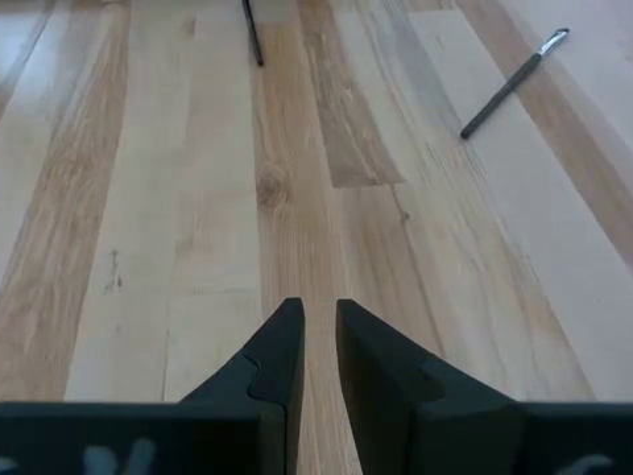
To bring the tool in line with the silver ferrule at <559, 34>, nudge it right.
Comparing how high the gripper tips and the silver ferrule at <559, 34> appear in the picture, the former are lower.
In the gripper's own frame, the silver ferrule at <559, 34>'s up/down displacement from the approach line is 8.7 centimetres up.
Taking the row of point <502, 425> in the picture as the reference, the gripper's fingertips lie above it.
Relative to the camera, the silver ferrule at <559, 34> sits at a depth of 31.4 centimetres.
